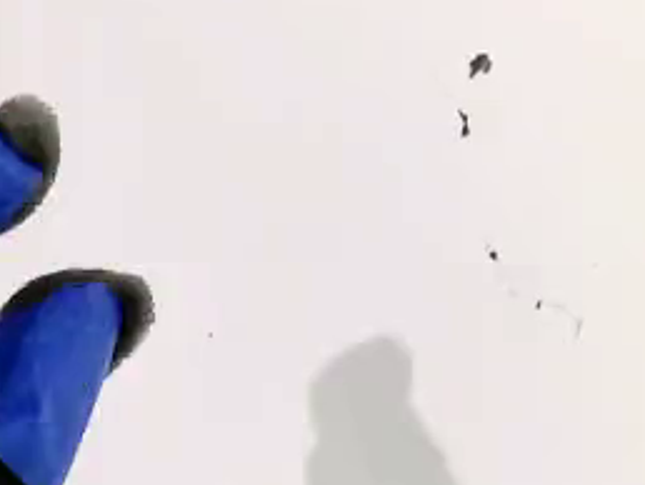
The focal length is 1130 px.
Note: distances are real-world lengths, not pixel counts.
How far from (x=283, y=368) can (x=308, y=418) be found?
0.01 meters

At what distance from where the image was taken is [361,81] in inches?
6.93

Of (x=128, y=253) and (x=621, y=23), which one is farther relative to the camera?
(x=128, y=253)

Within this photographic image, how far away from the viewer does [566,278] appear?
0.440ft

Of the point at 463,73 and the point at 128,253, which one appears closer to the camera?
the point at 463,73

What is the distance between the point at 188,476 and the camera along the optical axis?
18.1 centimetres

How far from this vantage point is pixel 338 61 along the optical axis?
0.599ft

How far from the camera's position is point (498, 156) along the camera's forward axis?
0.15 m

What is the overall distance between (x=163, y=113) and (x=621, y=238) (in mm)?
119

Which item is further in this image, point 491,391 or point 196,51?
point 196,51

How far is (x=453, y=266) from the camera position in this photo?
149 millimetres

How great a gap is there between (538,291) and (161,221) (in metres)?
0.10

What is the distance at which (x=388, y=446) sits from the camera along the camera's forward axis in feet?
0.49

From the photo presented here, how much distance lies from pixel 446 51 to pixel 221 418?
66 millimetres

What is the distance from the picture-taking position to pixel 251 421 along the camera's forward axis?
17.3 cm

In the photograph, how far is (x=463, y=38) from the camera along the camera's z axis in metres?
0.16

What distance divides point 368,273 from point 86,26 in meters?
0.15

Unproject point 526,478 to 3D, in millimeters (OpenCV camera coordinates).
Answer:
(22, 26, 130)

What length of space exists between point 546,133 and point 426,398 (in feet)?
0.12

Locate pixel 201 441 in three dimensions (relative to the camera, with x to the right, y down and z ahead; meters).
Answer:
(-0.019, 0.032, 0.181)

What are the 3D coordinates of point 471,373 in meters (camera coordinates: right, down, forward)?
(0.018, 0.016, 0.141)
